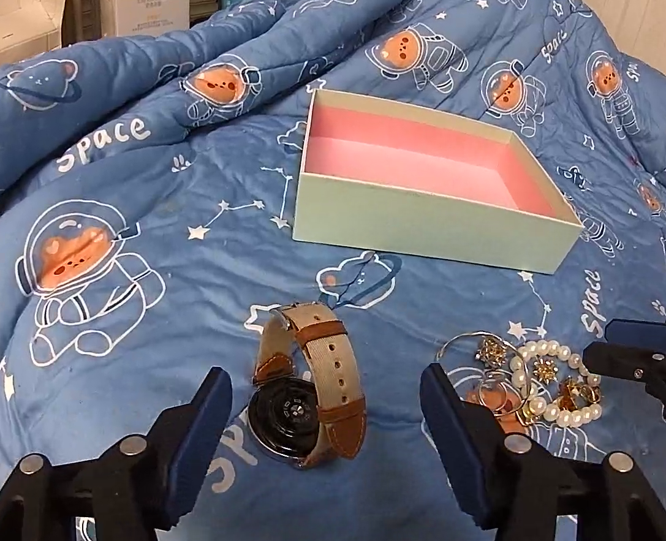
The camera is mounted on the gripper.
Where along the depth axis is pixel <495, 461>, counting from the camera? Roughly 7.0 centimetres
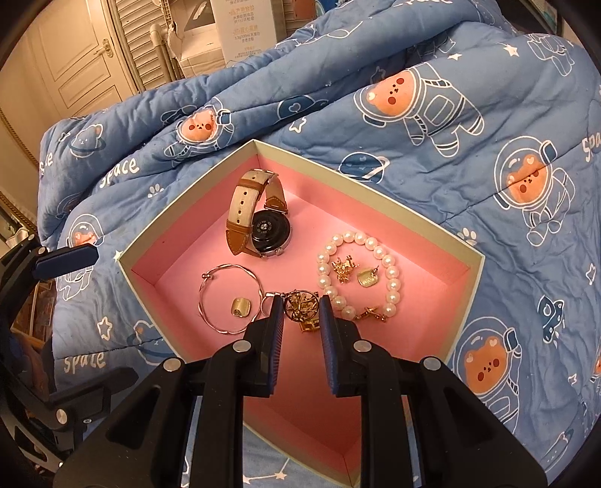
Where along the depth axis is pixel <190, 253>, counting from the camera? Roughly 18.1 centimetres
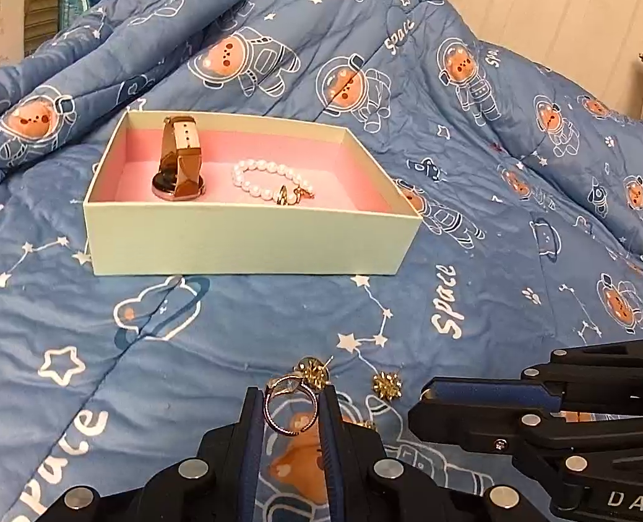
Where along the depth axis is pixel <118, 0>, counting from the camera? Roughly 33.5 centimetres
